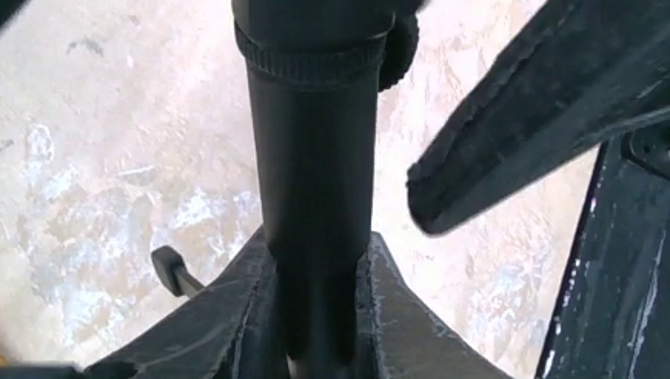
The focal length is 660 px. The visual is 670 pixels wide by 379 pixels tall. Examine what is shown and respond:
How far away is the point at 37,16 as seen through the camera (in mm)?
364

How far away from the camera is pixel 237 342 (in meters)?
0.08

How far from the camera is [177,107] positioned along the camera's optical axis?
1.252 feet

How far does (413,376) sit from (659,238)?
0.46 metres

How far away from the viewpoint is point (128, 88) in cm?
37.4

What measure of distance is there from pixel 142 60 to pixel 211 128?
0.180 feet

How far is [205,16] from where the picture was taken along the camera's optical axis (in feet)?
1.29

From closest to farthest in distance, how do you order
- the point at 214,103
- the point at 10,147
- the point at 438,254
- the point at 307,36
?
the point at 307,36 → the point at 10,147 → the point at 214,103 → the point at 438,254

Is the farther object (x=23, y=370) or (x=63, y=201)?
(x=63, y=201)

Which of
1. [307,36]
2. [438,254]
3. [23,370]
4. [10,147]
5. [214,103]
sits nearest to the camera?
[23,370]

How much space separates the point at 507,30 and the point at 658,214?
0.17 m

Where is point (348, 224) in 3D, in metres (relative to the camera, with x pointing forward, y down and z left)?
(0.108, 0.005, -0.002)

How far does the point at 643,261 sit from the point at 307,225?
424 millimetres

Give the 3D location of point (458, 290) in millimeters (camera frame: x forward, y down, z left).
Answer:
(422, 63, -78)

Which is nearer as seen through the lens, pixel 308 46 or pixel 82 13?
pixel 308 46

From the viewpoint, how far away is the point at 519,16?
1.529ft

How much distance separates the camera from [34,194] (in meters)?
0.35

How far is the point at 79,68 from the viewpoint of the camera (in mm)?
367

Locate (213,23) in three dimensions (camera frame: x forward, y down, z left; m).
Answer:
(0.394, -0.100, 0.073)

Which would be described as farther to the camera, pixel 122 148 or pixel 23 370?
pixel 122 148

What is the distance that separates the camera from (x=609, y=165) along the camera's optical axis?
1.540ft

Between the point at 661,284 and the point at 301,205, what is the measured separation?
0.44 meters

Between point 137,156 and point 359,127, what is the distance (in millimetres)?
299
